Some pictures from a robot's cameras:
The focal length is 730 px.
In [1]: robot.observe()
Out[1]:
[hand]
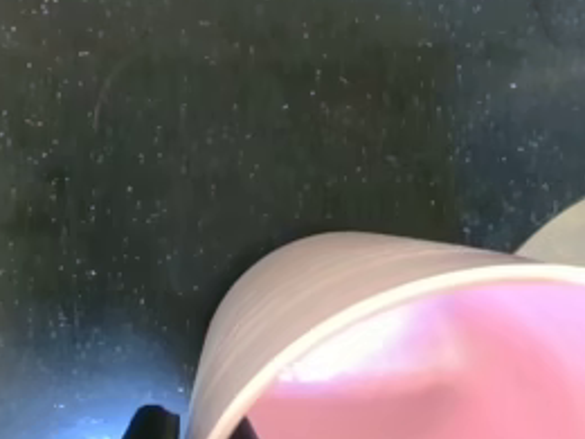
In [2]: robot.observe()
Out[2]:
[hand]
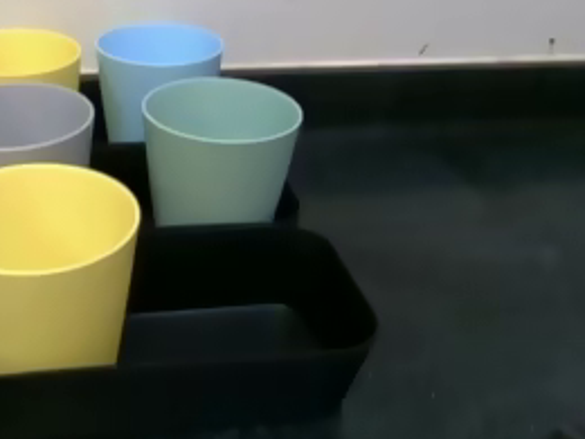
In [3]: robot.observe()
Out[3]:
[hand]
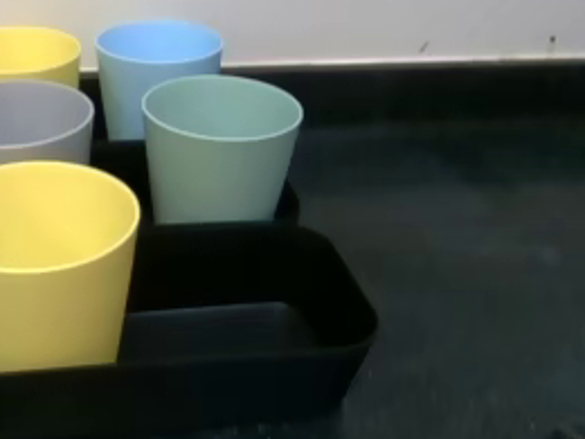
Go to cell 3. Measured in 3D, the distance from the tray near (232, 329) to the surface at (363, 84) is 249 millimetres.
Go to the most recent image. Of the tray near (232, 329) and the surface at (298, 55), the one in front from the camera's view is the tray near (232, 329).
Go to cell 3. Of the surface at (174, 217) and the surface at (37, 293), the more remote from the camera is the surface at (174, 217).
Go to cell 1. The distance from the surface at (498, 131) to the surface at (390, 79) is 29 millimetres.
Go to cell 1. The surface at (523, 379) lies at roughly 151 millimetres from the camera.
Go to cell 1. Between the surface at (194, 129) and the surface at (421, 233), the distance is 57 millimetres.
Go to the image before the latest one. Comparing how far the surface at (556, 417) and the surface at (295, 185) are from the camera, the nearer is the surface at (556, 417).
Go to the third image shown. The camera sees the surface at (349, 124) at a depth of 545 millimetres.
